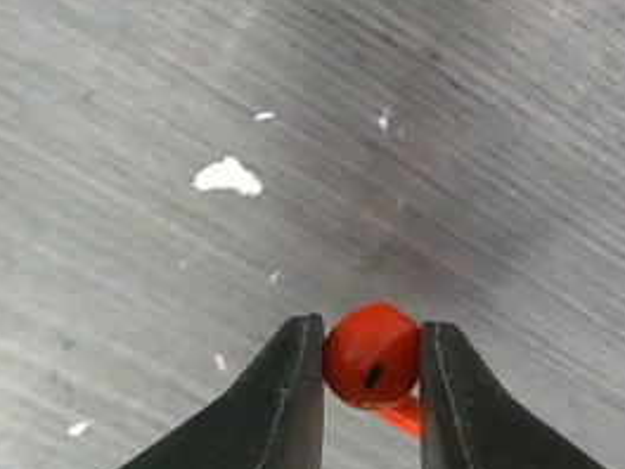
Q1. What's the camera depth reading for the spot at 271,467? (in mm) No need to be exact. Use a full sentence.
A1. The spot at 271,467 sits 87 millimeters from the camera.

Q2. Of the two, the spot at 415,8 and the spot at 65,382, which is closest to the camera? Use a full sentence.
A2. Comparing the spot at 415,8 with the spot at 65,382, the nearer to the camera is the spot at 415,8.

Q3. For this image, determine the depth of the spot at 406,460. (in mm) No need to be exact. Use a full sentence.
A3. Measured from the camera, the spot at 406,460 is 181 millimeters away.

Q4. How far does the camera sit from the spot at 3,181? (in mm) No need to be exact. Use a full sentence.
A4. The distance from the camera to the spot at 3,181 is 156 millimeters.

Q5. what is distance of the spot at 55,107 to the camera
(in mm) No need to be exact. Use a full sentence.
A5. The photo places the spot at 55,107 at a depth of 149 millimeters.

